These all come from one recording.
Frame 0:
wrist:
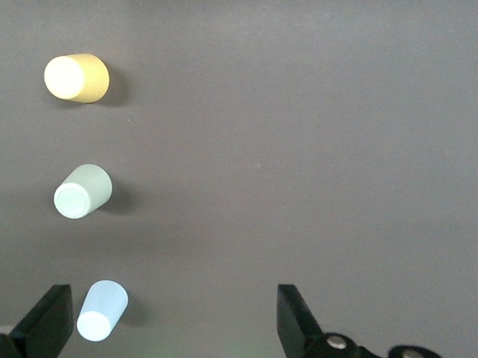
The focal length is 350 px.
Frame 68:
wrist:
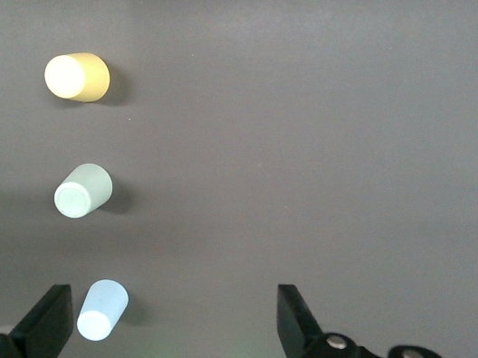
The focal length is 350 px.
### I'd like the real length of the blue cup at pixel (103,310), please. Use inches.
4 inches.

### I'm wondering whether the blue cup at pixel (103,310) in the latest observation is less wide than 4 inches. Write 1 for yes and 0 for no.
1

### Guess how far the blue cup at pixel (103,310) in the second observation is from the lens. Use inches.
22 inches.

